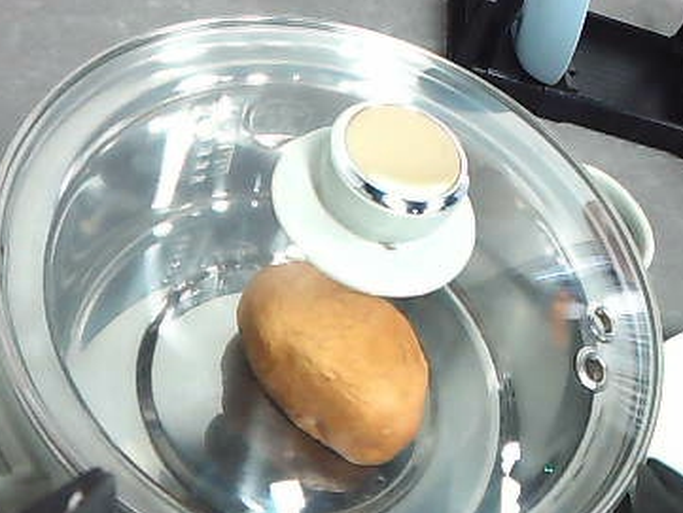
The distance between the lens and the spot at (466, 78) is 0.376 meters.
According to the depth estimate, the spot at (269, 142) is 0.395 meters from the camera.
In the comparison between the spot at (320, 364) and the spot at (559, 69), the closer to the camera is the spot at (320, 364).
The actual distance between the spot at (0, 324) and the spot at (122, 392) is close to 0.106 meters.
